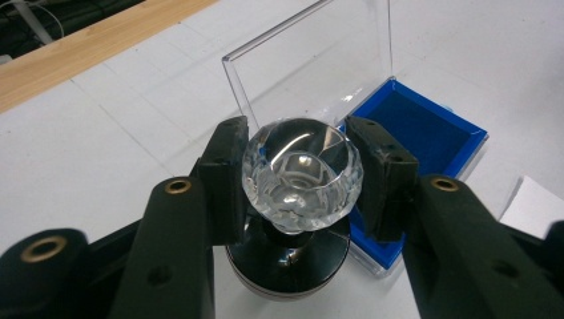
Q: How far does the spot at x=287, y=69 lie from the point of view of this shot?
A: 0.220 metres.
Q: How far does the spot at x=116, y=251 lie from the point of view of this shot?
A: 0.070 metres.
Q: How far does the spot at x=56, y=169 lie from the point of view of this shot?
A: 0.207 metres.
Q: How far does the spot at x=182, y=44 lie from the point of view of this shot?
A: 0.287 metres.
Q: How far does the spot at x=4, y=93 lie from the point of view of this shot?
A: 0.267 metres.
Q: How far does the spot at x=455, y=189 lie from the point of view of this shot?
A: 0.075 metres.
